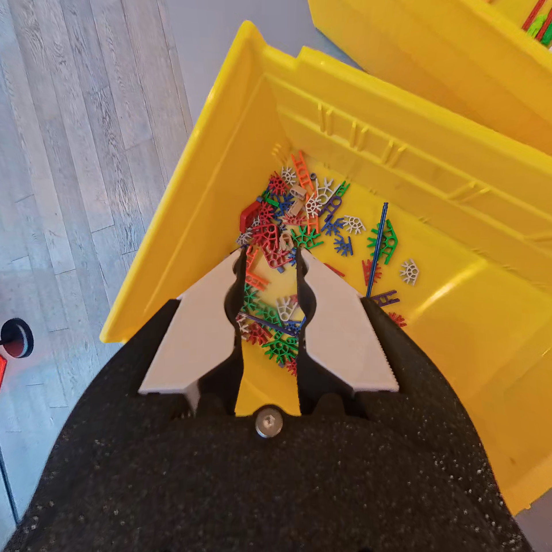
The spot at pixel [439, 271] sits 191 mm from the camera.
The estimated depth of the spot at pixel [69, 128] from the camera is 1149 mm.
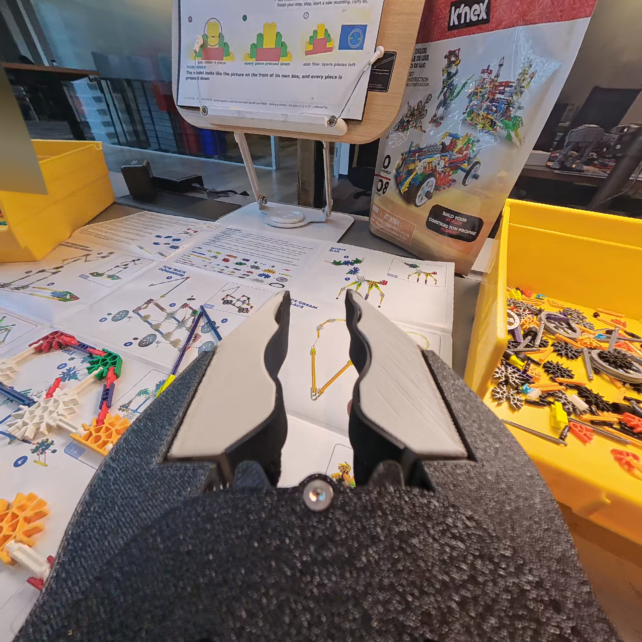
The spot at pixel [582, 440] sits 192 mm from the camera.
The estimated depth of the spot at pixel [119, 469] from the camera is 59 mm.
